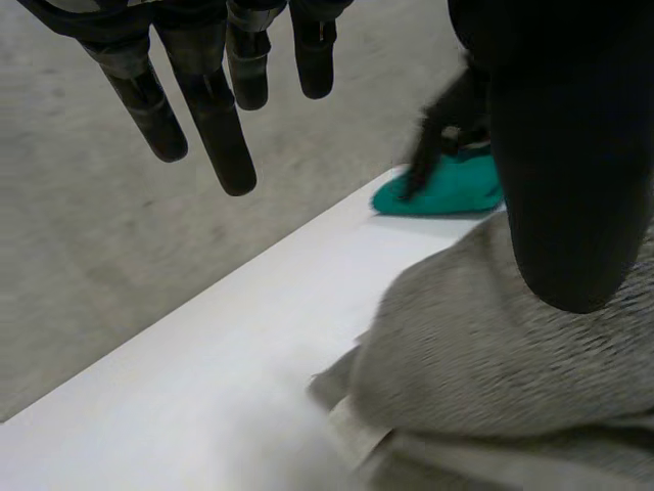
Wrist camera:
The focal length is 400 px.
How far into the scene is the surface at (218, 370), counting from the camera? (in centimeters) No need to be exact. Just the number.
42
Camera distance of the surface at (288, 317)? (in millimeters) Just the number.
462
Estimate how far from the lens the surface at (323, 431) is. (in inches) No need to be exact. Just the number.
11
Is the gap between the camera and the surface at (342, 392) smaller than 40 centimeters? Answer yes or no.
Yes
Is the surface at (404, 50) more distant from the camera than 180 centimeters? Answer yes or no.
No
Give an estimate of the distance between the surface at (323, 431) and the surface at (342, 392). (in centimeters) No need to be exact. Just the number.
3
